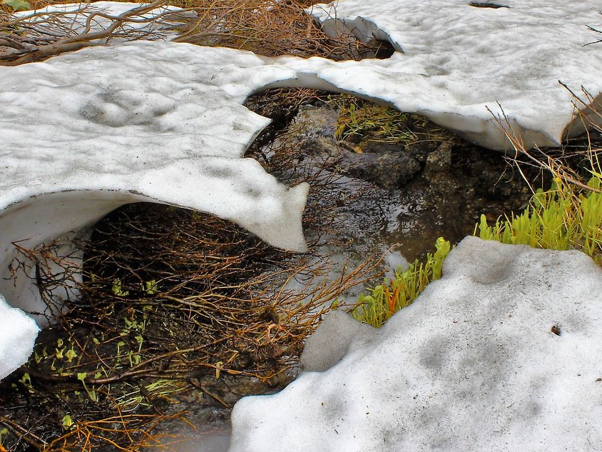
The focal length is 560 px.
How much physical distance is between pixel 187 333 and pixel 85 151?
980 millimetres

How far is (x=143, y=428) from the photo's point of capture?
7.46 feet

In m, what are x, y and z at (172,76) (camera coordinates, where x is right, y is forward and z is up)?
(-0.86, 3.72, 0.99)

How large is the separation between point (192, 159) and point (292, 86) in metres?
1.39

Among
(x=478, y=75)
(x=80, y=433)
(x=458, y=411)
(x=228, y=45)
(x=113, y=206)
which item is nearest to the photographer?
(x=458, y=411)

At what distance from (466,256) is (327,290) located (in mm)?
786

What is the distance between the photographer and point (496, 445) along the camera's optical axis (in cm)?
165

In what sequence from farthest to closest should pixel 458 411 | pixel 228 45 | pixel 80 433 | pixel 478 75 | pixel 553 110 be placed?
pixel 228 45 > pixel 478 75 > pixel 553 110 > pixel 80 433 > pixel 458 411

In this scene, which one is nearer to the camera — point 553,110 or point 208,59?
point 553,110

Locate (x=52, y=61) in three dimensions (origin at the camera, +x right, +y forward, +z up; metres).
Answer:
(-1.63, 3.66, 1.08)

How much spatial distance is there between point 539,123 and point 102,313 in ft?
8.19

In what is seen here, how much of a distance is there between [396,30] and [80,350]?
3459 millimetres

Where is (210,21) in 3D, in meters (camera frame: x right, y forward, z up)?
(-0.76, 4.67, 1.72)

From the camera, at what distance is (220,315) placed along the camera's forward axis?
2705mm

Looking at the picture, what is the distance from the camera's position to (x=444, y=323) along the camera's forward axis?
80.8 inches

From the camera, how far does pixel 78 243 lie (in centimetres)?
269

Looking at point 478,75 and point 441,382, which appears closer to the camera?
point 441,382

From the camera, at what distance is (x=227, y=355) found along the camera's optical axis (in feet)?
8.35

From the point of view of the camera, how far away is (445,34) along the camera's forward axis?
174 inches

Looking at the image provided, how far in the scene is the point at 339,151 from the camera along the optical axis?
3892mm

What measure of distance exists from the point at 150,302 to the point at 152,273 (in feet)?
0.70

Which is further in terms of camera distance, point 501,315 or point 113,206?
point 113,206

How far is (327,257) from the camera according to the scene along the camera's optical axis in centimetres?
321
